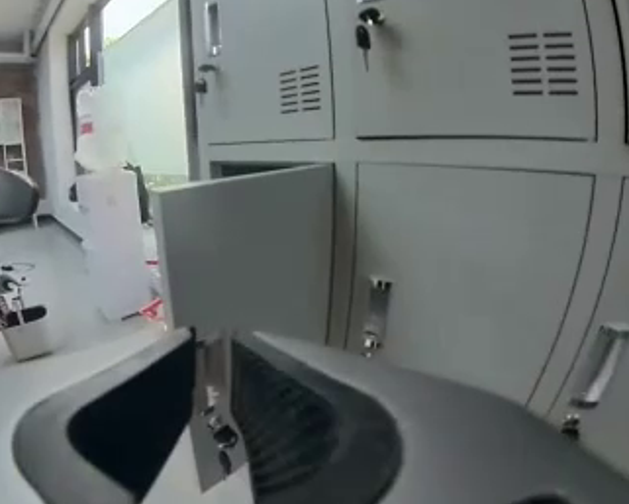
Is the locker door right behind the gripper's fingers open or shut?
It is open.
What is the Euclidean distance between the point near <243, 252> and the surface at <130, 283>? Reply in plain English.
1.594m or so.
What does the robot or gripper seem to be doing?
It seems to be opening or closing a locker door by its handle.
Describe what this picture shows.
A gripper with dark, ribbed fingers is in front of a bank of grey metal lockers with handles, locks and vents. To the left, a bright room stretches back with a pale floor, tall windows and a few objects on the ground.
